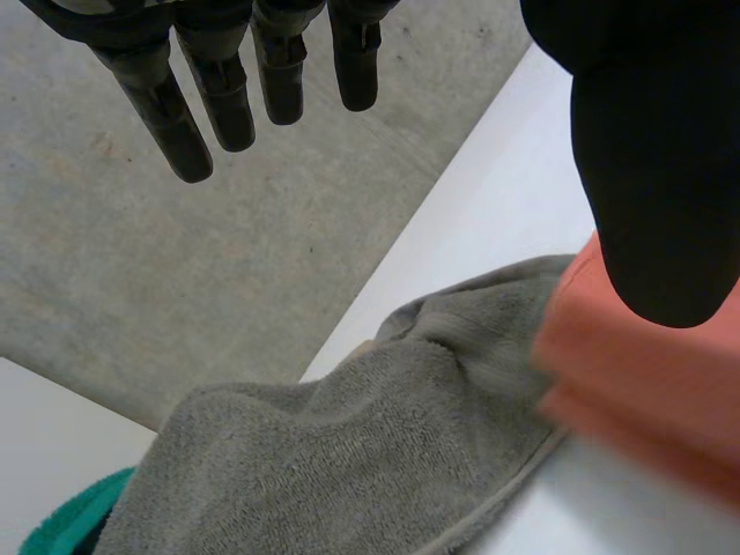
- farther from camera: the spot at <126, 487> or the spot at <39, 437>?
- The spot at <39, 437> is the more distant one.
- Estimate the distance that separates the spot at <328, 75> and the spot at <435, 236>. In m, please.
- Roughly 0.289 meters.
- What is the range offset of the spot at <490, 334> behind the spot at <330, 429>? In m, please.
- by 0.042 meters
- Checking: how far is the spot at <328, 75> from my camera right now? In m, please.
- I'd say 0.648 meters.
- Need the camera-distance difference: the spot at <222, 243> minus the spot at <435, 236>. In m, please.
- Looks like 0.091 meters.
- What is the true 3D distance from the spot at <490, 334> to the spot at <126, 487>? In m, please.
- About 0.265 meters, straight-line.
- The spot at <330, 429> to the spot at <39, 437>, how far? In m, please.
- roughly 0.502 meters
